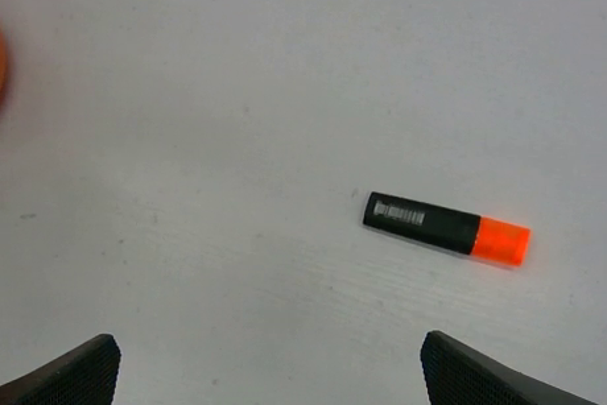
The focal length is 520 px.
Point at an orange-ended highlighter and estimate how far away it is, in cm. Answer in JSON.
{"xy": [482, 238], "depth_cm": 33.1}
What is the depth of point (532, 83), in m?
0.360
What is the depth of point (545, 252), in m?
0.341
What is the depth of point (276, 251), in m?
0.362
